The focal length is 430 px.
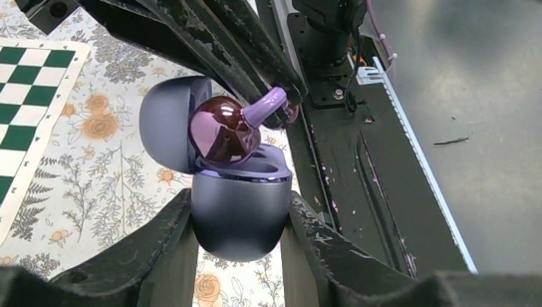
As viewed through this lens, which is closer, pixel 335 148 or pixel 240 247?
pixel 240 247

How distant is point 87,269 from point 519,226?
519mm

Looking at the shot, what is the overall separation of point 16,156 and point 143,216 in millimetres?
183

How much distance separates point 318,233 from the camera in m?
0.102

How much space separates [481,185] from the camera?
518 mm

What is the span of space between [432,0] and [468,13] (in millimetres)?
62

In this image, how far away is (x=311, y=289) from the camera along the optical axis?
0.075 m

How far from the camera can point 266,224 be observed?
112 mm

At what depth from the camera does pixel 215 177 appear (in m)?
0.107

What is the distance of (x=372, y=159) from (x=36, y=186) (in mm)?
397

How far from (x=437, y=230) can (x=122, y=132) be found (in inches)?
15.35

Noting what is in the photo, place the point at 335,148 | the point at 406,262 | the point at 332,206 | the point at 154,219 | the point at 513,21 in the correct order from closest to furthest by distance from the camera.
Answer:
the point at 154,219 < the point at 406,262 < the point at 332,206 < the point at 335,148 < the point at 513,21

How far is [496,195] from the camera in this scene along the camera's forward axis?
1.680 ft

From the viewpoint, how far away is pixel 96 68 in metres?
0.595

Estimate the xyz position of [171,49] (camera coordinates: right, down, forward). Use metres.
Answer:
(-0.031, -0.033, 0.132)

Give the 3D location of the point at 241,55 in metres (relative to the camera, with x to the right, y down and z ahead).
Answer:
(-0.007, -0.024, 0.104)

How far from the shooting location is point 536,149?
560 mm

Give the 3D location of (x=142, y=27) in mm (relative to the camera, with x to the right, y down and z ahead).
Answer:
(-42, -41, 136)

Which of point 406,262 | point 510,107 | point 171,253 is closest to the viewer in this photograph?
point 171,253

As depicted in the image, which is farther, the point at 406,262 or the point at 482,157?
the point at 482,157

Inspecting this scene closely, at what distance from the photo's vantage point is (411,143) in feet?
1.804

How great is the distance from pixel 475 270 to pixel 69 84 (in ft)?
1.801

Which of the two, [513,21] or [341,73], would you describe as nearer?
[341,73]
